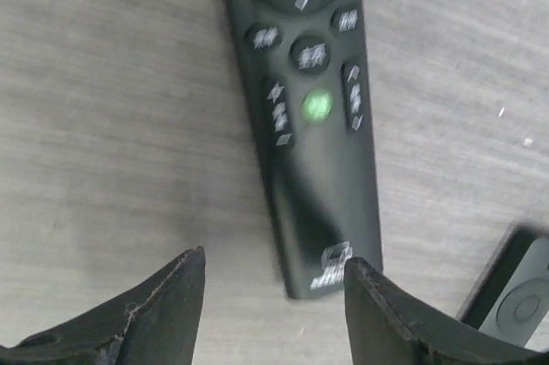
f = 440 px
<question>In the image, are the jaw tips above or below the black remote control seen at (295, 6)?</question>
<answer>below</answer>
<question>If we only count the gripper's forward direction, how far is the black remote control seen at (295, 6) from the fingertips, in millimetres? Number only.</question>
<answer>36</answer>
